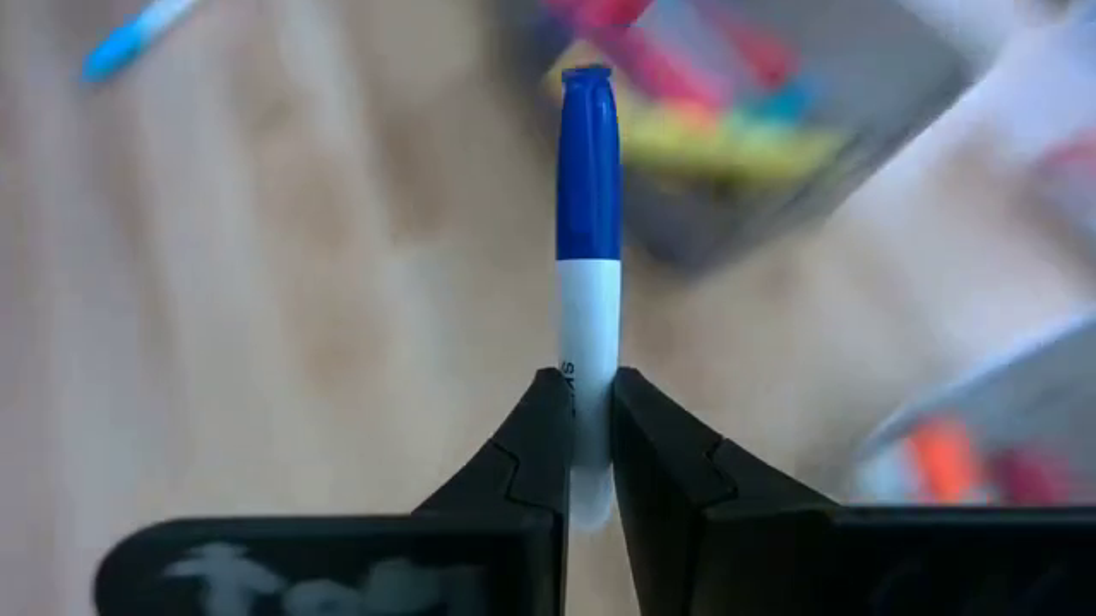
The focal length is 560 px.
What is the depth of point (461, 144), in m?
0.275
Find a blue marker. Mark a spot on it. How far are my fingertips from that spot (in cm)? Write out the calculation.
Where the fingertips would meet: at (598, 402), depth ≈ 10.9 cm
Blue marker: at (588, 180), depth ≈ 9.8 cm
Ahead = object depth - fingertip depth = 9.8 - 10.9 = -1.1 cm
Right of the fingertips ≈ -0.3 cm
Down from the fingertips ≈ -4.1 cm
Total distance = √(ahead² + right² + down²) = √((-1.1)² + (-0.3)² + (-4.1)²) = 4.3 cm
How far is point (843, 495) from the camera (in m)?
0.207
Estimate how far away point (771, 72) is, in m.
0.266
